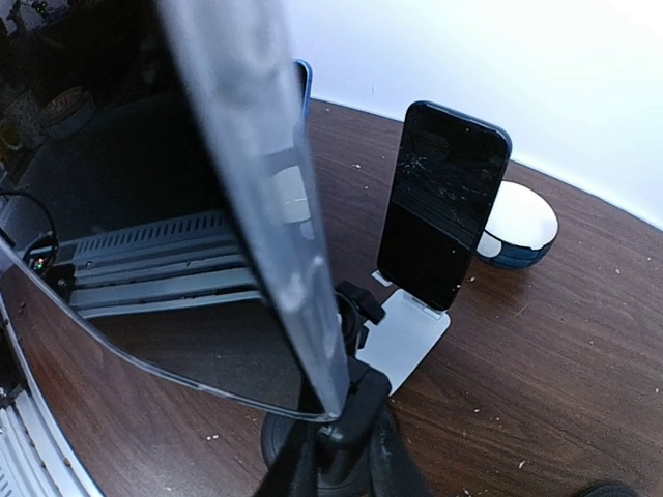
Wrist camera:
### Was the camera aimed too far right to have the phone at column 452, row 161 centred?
no

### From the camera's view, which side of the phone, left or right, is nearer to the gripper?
left

